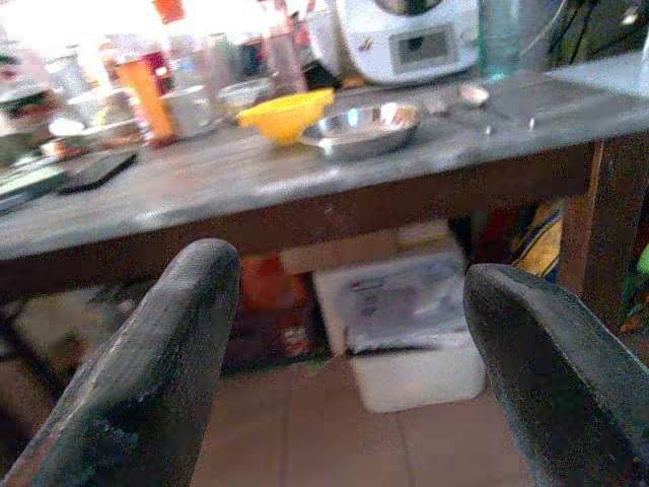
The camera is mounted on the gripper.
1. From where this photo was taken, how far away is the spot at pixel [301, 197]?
458 millimetres.
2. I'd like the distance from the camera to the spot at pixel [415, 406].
1021 millimetres.
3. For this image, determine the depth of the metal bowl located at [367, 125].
571 millimetres.
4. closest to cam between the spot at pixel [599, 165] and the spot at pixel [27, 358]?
The spot at pixel [599, 165].
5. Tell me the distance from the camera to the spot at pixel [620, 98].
503 millimetres.
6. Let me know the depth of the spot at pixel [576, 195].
509 millimetres.
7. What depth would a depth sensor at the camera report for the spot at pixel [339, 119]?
572 millimetres.
